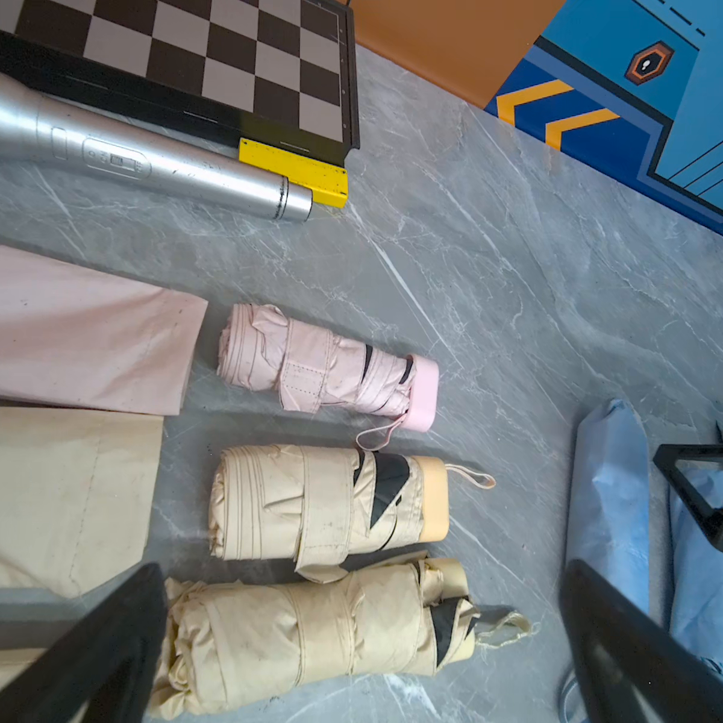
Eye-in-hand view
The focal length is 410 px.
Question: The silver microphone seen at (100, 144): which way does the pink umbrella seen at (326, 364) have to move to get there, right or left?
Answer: Left

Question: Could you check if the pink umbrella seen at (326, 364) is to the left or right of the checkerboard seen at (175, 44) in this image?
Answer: Right

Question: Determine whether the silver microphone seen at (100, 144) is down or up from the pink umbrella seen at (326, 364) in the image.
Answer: Up

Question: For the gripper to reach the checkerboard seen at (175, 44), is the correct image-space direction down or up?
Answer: Up

